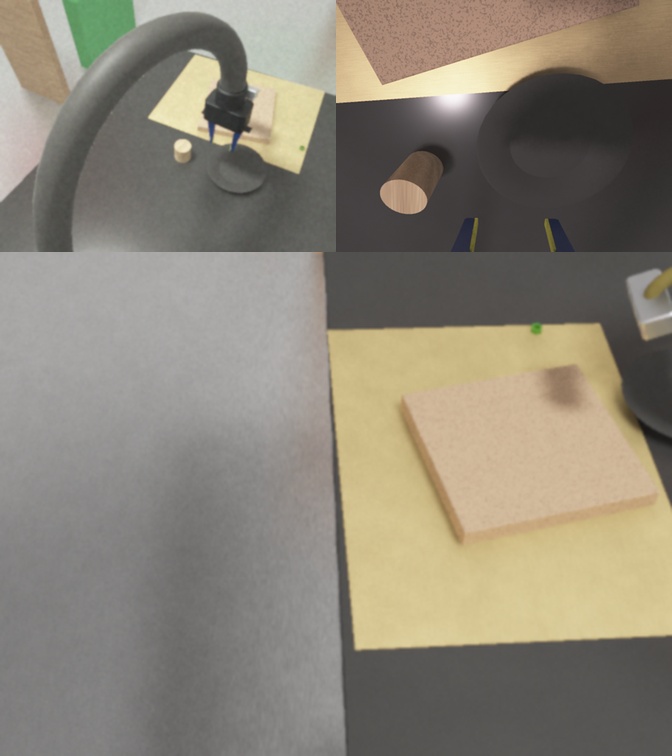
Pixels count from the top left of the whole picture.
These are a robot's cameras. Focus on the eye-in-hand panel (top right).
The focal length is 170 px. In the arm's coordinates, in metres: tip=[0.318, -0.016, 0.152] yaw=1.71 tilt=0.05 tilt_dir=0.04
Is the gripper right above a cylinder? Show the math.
Cylinder: at (412, 183)
Where the gripper would land: (508, 155)
Offset right in the image: about -0.082 m
Offset up in the image: about -0.005 m
Image right, in the arm's axes = (cos(yaw), sin(yaw)) = (cos(1.71), sin(1.71)) = (-0.139, 0.990)
Image up, in the arm's axes = (-sin(yaw), cos(yaw)) = (-0.990, -0.139)
Move = offset right * image right + offset up * image up = -0.082 * (-0.139, 0.990) + (-0.005) * (-0.990, -0.139) = (0.016, -0.080) m
New position = tip + move = (0.318, -0.016) + (0.016, -0.080) = (0.334, -0.096) m
Distance to move = sqrt(0.016^2 + (-0.080)^2) = 0.082 m
Lined up (within 0.02 m)? 0.082 >= 0.02, so no
